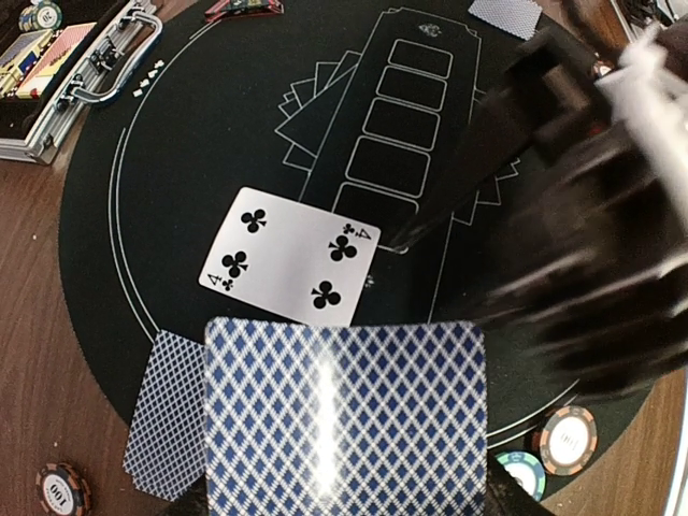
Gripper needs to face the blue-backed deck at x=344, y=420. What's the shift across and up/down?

left 0.3 cm, up 3.5 cm

